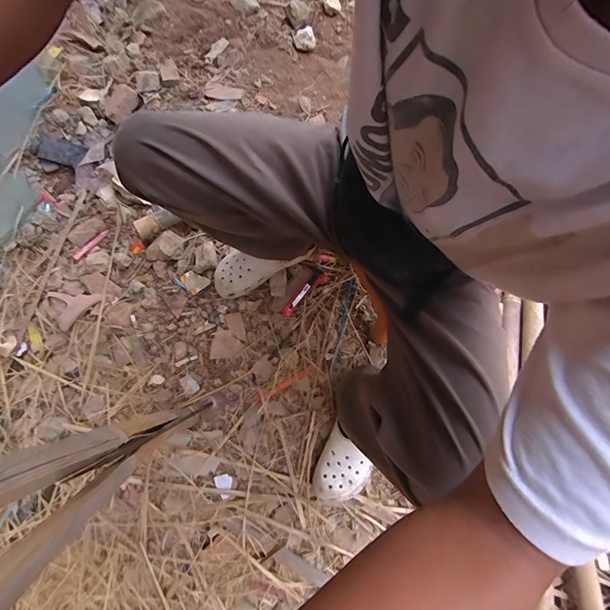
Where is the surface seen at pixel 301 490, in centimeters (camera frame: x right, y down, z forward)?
(-0.7, 39.2, 74.2)

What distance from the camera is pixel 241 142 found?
46.6 centimetres

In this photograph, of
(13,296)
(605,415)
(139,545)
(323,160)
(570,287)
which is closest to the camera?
(605,415)

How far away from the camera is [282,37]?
96.1 cm

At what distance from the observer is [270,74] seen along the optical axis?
3.094 feet

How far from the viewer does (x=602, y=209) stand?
0.621ft

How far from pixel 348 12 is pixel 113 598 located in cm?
151.4

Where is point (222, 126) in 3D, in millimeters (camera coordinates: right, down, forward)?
(-109, -236, 464)

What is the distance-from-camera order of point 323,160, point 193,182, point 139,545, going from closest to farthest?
point 193,182 → point 323,160 → point 139,545

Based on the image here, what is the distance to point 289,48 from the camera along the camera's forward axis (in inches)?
37.88

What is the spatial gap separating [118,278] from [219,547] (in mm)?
634

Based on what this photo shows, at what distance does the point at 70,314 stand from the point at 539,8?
2.923ft

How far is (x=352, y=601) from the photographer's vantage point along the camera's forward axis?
18.1 cm

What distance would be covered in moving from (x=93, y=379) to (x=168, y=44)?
0.914 metres

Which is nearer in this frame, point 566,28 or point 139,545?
point 566,28

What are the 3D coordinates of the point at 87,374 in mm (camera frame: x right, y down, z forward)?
(-479, 152, 775)

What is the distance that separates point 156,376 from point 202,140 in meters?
0.544

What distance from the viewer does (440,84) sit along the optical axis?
0.745 feet

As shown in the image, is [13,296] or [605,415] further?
[13,296]

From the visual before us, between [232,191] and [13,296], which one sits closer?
[232,191]

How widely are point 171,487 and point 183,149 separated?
66.5cm

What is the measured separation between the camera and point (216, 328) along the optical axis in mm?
834

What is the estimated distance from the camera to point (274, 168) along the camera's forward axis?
488mm
